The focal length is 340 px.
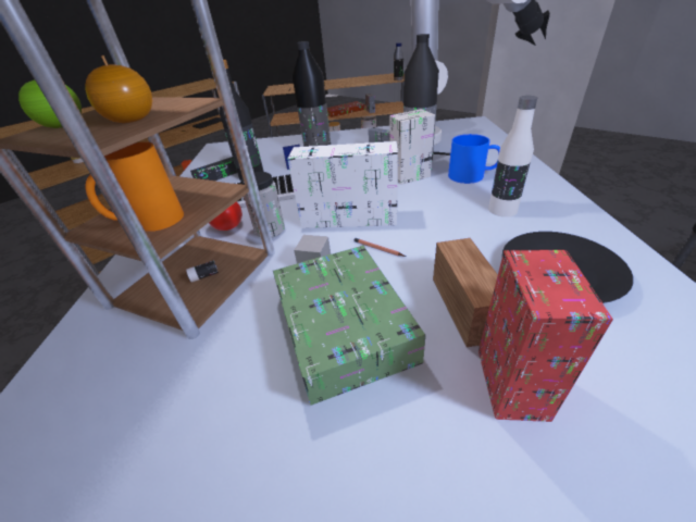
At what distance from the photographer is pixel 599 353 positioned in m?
0.452

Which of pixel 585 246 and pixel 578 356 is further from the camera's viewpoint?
pixel 585 246

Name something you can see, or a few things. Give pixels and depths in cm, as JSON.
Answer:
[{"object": "battery", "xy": [202, 271], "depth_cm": 62.2}, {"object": "bottle", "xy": [513, 161], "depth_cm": 65.2}, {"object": "box", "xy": [538, 334], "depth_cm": 29.9}, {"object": "mug", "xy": [470, 158], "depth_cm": 81.9}]

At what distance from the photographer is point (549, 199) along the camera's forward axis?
76.7cm

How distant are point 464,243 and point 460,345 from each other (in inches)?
6.28

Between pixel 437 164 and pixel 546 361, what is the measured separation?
745 mm

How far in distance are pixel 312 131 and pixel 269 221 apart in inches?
17.08

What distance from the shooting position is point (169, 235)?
49.1 cm

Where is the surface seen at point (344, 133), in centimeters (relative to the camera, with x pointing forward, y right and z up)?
(124.9, -1.4, 47.2)

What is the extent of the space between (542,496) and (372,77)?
1931 mm

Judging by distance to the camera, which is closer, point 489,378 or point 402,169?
point 489,378

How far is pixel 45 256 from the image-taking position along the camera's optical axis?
2107mm

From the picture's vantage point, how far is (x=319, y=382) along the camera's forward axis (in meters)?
0.405

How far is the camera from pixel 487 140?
2.739 ft

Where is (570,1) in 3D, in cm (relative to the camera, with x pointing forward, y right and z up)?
(170.4, 112.1, 130.8)

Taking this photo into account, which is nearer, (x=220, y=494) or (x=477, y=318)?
(x=220, y=494)

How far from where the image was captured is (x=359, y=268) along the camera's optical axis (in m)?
0.537

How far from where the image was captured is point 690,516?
1.029ft
